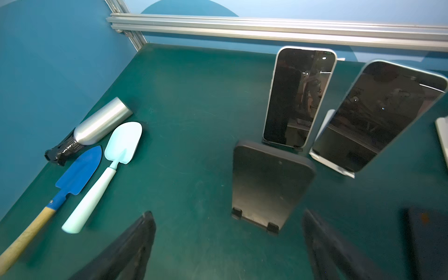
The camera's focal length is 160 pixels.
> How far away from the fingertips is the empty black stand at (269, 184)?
8.3 centimetres
